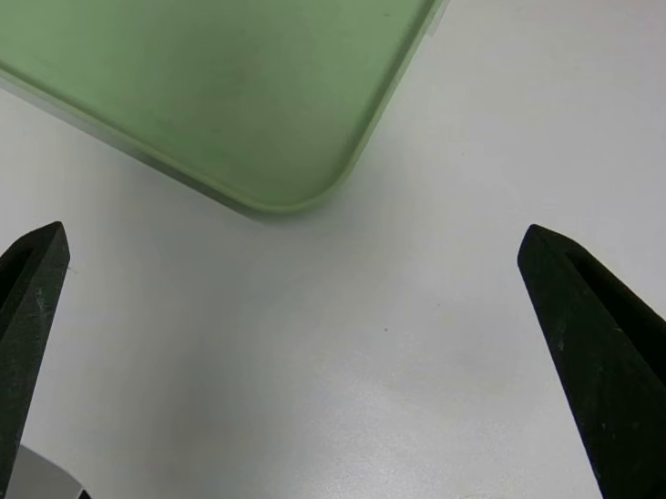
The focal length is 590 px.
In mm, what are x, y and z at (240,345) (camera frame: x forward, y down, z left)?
(260, 43, 42)

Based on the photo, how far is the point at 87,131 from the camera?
26.2cm

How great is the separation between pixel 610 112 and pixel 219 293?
0.194 metres

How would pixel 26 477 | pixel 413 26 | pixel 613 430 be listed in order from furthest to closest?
pixel 413 26, pixel 26 477, pixel 613 430

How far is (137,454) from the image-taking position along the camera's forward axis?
250 mm

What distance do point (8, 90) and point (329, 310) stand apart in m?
0.182

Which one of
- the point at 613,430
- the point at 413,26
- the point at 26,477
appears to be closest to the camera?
the point at 613,430

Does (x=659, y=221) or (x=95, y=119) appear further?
(x=659, y=221)

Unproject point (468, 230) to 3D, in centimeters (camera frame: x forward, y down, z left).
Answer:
(27.6, -0.8, -5.9)

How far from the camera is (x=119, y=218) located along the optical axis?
260 millimetres

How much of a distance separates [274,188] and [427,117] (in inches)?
3.02

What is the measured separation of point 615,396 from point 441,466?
0.188m

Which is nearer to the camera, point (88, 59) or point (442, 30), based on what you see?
point (88, 59)

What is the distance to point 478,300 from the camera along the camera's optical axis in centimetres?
27.4

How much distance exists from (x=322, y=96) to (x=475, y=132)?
2.78 inches

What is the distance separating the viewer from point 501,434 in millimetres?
268

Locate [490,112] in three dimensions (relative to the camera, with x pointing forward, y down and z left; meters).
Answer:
(0.284, -0.062, -0.069)

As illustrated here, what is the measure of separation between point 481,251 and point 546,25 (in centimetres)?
10.9

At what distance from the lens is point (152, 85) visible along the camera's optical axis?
266 mm

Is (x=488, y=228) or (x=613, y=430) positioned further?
(x=488, y=228)

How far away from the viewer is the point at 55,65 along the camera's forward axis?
262mm

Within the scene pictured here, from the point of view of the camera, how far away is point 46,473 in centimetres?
24.6

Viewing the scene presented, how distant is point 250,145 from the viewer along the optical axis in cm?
26.9
